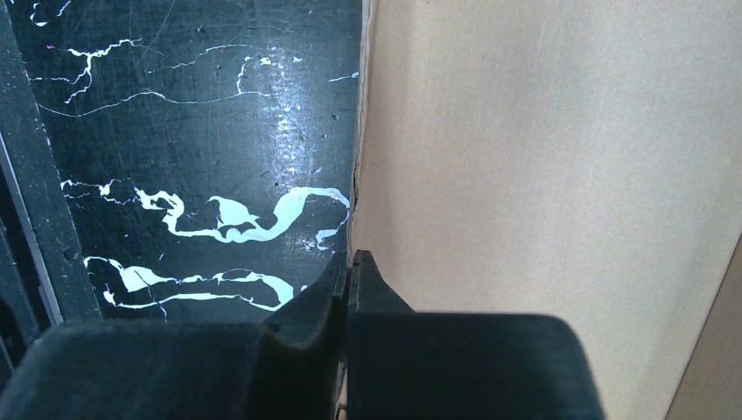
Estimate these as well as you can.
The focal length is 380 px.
1. if the hand moves 20mm straight ahead, does it still fall short of the cardboard at (549, 183)
[a] Yes [b] No
a
2. Is the cardboard at (549, 183) leftward or rightward of the gripper?
[a] left [b] right
b
